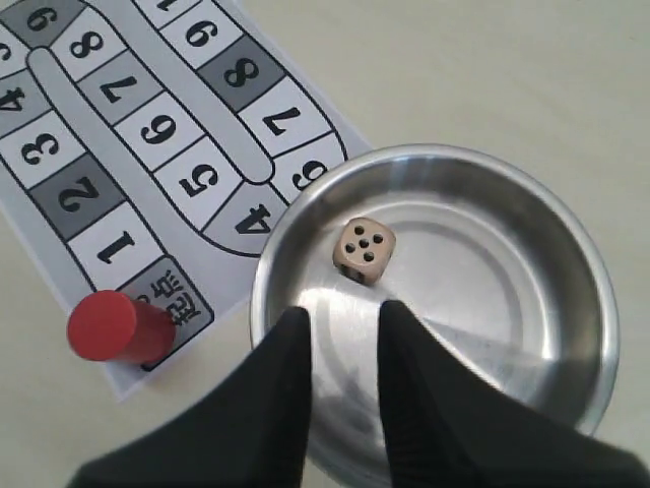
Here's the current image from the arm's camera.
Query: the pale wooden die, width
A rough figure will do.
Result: Approximately 3 cm
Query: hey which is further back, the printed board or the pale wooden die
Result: The printed board
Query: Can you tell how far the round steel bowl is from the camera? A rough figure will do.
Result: Approximately 26 cm
